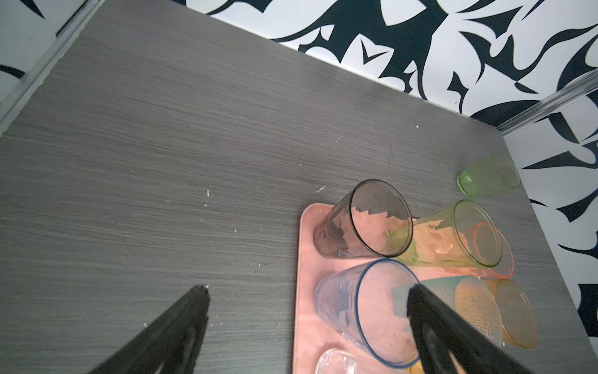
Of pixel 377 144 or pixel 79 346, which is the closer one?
pixel 79 346

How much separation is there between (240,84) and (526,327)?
1.965 feet

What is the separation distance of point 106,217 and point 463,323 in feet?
1.174

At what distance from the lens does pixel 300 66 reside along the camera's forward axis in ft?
1.623

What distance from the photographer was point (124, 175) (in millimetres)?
285

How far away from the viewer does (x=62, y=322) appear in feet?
0.709

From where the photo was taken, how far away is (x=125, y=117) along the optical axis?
314mm

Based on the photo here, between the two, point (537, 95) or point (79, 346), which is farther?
point (537, 95)

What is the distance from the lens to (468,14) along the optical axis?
475mm

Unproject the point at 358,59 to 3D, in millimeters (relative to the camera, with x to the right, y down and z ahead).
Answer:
(140, -302, 567)

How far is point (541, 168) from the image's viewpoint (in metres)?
0.658

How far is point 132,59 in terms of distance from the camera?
0.354 meters

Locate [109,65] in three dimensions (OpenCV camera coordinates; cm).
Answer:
(-31.9, -16.9, 33.5)

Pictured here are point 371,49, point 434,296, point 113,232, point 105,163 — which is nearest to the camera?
point 434,296

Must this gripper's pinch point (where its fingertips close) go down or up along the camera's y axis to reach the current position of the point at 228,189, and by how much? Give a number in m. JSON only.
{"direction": "up", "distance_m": 0.034}

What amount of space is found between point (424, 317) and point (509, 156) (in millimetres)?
873

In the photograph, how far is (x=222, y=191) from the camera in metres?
0.322

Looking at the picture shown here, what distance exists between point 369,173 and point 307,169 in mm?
139

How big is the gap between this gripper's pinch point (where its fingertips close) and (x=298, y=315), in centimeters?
23.4

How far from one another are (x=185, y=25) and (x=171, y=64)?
0.109m

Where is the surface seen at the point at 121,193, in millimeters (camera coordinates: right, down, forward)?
(-246, 19, 276)

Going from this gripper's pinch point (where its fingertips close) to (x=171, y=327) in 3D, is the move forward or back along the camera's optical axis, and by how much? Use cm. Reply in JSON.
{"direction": "back", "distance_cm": 2.1}

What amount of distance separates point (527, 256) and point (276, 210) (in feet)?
2.091

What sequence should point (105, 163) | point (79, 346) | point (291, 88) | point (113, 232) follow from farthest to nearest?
point (291, 88)
point (105, 163)
point (113, 232)
point (79, 346)

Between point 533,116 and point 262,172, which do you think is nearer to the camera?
point 262,172

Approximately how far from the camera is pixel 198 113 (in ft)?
1.176

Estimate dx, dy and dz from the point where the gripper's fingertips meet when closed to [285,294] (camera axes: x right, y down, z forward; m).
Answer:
(-0.029, 0.104, 0.203)
